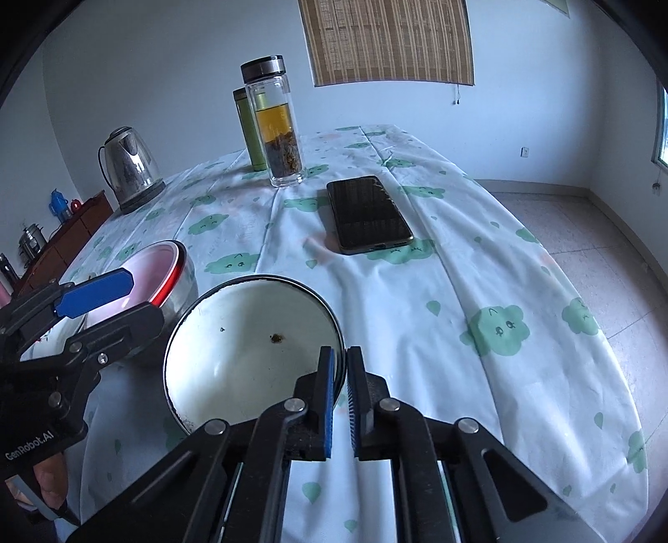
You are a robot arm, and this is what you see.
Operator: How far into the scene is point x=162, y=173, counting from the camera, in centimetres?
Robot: 158.2 centimetres.
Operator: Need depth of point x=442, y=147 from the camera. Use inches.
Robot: 63.6 inches.
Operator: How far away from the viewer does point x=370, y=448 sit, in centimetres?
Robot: 6.6 centimetres.
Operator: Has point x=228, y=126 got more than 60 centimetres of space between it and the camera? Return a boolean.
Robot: True
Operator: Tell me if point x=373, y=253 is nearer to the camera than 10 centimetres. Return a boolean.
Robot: False
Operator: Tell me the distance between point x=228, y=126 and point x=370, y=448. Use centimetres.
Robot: 195.9 centimetres.
